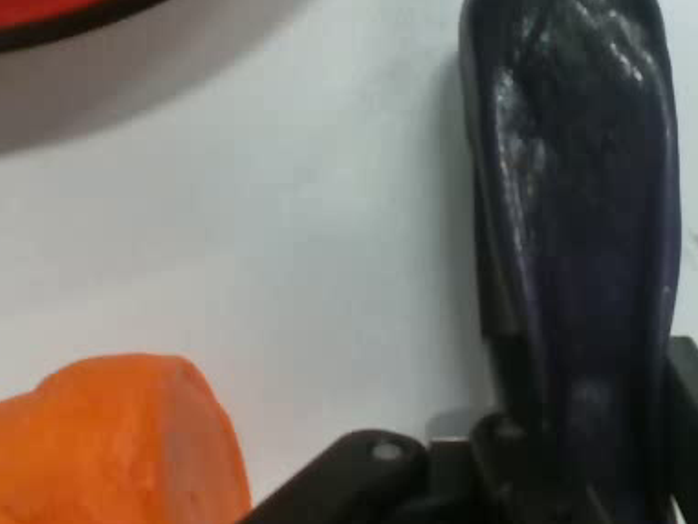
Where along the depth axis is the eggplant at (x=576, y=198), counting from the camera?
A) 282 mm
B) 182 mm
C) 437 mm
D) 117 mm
B
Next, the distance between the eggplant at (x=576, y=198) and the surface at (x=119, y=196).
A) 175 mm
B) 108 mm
B
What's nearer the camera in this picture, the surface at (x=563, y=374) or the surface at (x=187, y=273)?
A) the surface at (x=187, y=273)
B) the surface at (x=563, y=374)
B
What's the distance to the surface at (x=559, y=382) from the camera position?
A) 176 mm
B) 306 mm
A
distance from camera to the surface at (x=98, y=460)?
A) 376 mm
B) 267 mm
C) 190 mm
C
